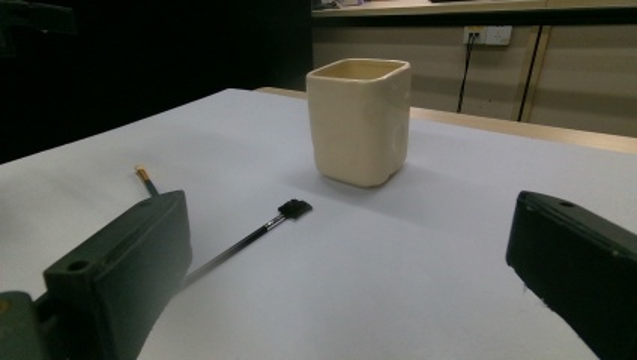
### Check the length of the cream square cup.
roughly 13.5 cm

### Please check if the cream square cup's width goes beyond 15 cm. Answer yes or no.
no

